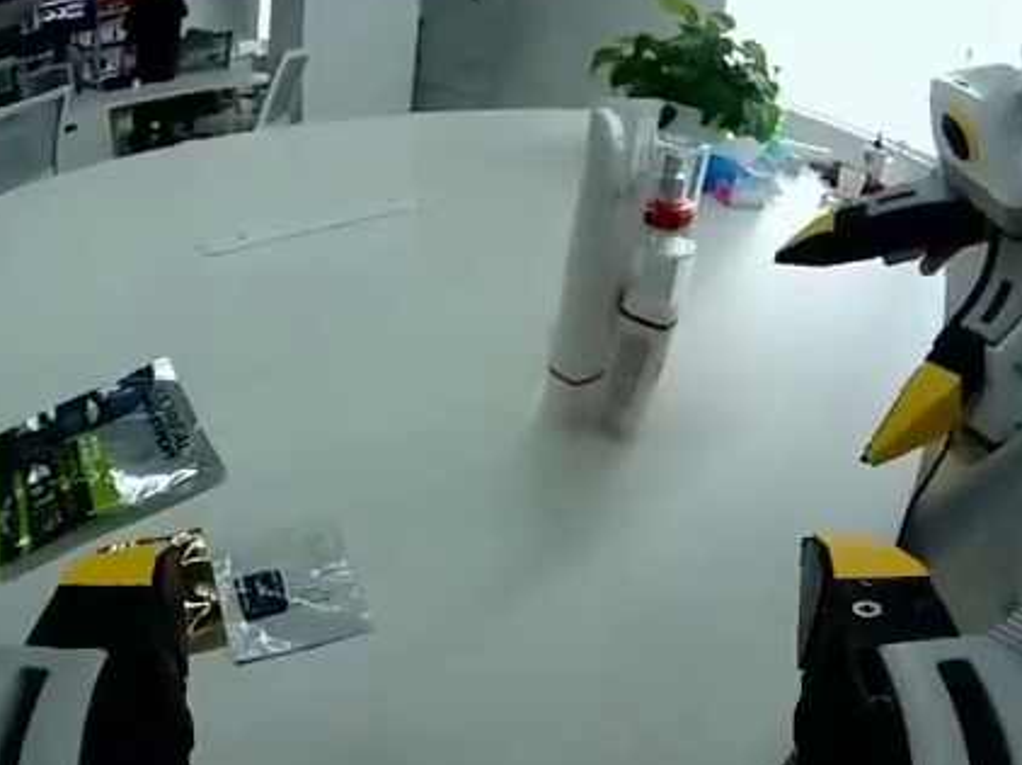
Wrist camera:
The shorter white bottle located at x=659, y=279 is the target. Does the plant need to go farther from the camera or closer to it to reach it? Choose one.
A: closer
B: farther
A: closer
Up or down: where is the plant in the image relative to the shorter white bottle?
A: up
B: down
A: up
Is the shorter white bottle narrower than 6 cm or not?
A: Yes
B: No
A: Yes
